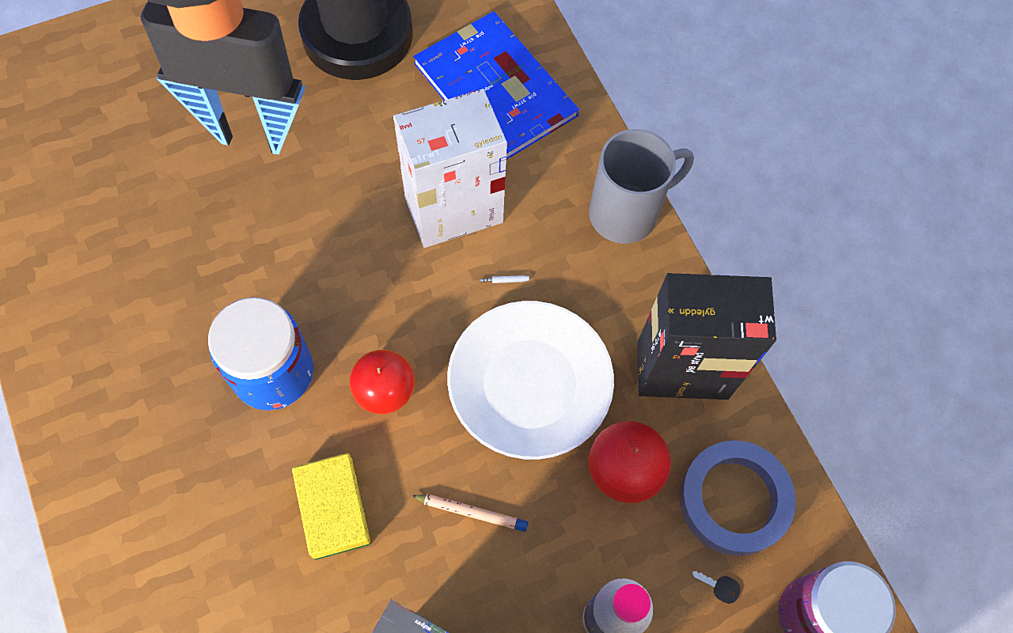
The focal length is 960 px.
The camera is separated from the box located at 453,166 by 94.0 cm.
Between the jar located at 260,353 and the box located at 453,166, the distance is 25.7 cm.
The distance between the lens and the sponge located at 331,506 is 93.5 cm.
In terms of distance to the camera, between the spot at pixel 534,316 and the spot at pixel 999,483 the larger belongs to the spot at pixel 999,483.
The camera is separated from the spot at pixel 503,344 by 103.0 cm.
